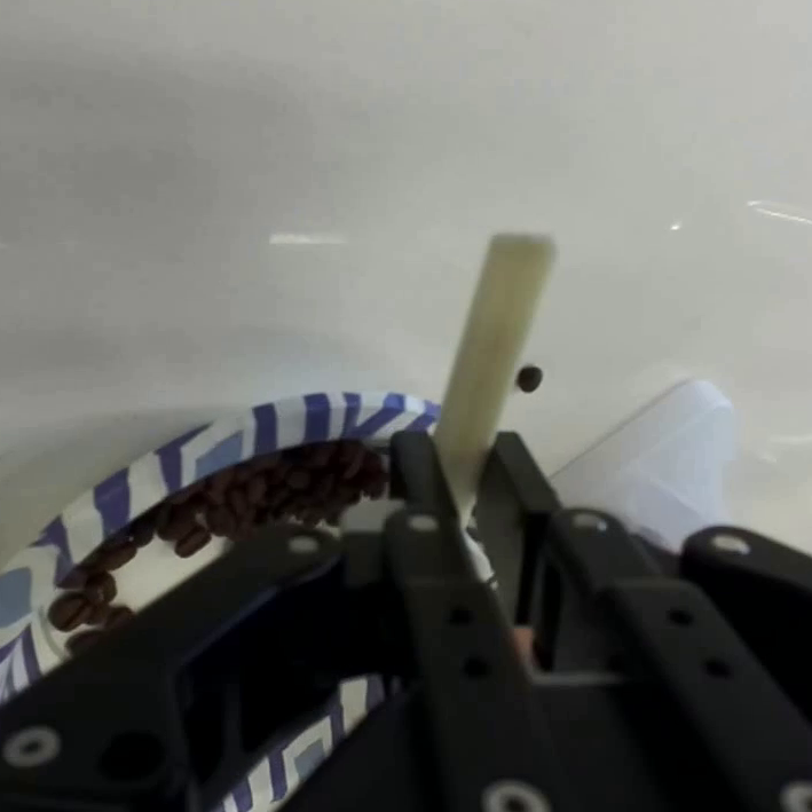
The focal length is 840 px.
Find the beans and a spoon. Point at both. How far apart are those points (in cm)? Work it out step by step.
Beans: pixel (255, 490), depth: about 21.3 cm
Spoon: pixel (496, 332), depth: about 14.9 cm
Difference in the image plane: about 5.8 cm
Depth difference = 21.3 - 14.9 = 6.4 cm
Distance = sqrt(difference in the image plane^2 + depth difference^2) = sqrt(5.8^2 + 6.4^2) = 8.6 cm
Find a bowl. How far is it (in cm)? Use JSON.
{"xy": [113, 503], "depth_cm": 15.8}
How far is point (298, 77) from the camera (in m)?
0.17
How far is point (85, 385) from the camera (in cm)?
18.3
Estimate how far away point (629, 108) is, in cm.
21.1
